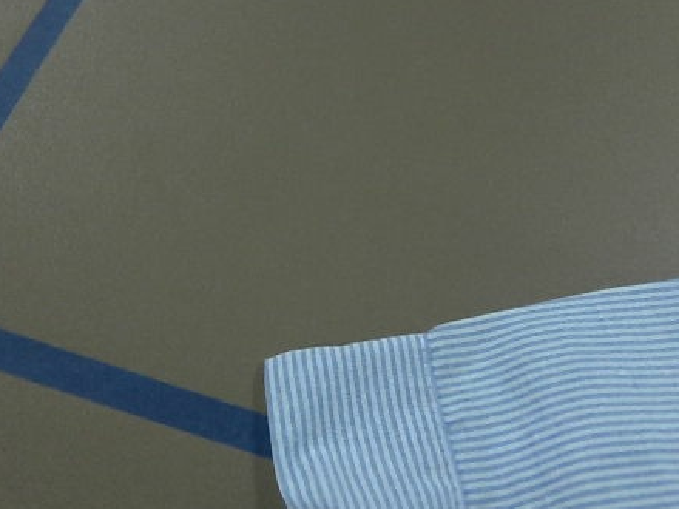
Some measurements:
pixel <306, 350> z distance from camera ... 0.188m
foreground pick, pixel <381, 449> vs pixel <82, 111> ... pixel <381, 449>
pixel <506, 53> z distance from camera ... 0.242m
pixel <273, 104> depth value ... 0.225m
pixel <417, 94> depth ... 0.231m
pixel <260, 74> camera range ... 0.229m
